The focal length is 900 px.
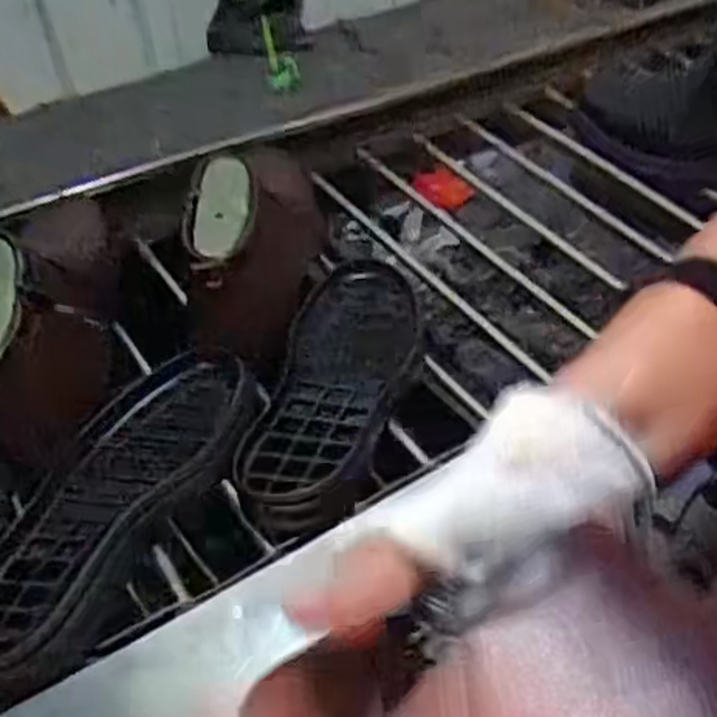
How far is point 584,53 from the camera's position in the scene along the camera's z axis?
3.548 ft

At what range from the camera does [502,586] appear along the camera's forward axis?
0.24m

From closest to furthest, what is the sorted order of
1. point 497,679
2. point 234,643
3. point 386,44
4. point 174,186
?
1. point 497,679
2. point 234,643
3. point 174,186
4. point 386,44

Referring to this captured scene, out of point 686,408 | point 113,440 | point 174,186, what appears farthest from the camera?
point 174,186

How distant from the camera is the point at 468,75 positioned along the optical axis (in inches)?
40.50

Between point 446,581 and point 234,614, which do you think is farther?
point 234,614

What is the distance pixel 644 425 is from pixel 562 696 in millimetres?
134

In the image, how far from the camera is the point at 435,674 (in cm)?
22.5

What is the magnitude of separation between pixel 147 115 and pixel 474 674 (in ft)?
3.00

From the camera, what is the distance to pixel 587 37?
107.4cm

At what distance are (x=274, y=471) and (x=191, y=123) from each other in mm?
551

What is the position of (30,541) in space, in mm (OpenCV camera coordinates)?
(-216, 125, 632)

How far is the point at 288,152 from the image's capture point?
3.142ft

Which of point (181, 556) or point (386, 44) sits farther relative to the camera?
point (386, 44)

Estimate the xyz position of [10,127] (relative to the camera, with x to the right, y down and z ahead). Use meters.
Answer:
(-0.346, -0.228, 1.019)

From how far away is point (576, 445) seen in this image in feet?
1.05

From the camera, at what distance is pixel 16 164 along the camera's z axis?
40.52 inches

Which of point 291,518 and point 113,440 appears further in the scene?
point 113,440

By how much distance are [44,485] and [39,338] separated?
0.342 feet

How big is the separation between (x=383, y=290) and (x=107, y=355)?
9.08 inches

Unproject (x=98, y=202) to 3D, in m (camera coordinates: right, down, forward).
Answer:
(-0.231, -0.137, 0.891)

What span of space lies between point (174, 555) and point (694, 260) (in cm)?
40.4

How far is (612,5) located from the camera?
1082mm
